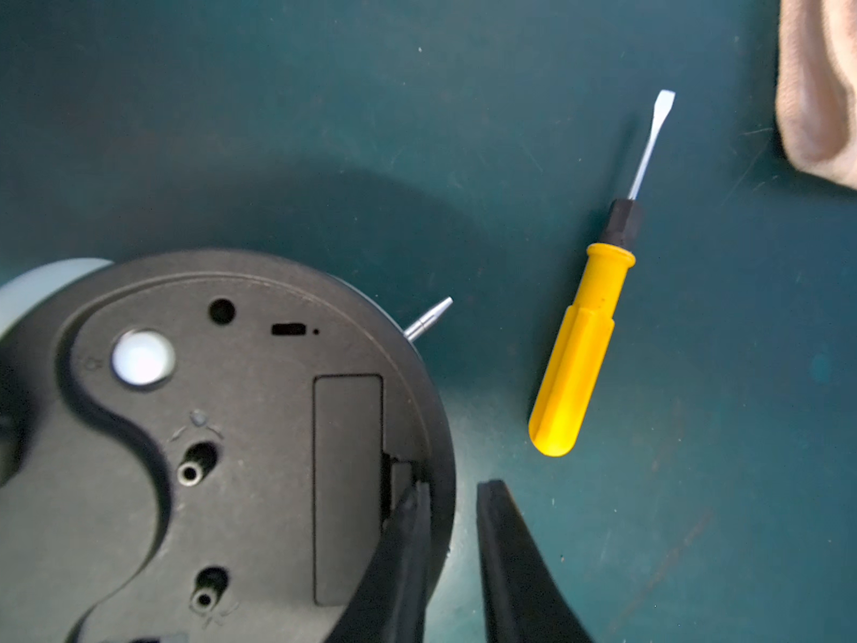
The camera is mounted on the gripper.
Question: For alignment with the yellow-handled screwdriver at x=580, y=361, how should the TCP move across and up or down in its own frame?
Answer: Move the gripper 2.1 in to the right and 0.2 in up.

Question: Give me the range from the camera to the yellow-handled screwdriver at x=580, y=361.
Answer: The yellow-handled screwdriver at x=580, y=361 sits about 5.7 in away.

Question: In the left-right direction, how far is the rectangular cover at x=347, y=490 from the fingers?
Answer: 1.0 in to the left.

Question: depth from camera for the rectangular cover at x=347, y=490
Answer: Roughly 3.7 in.

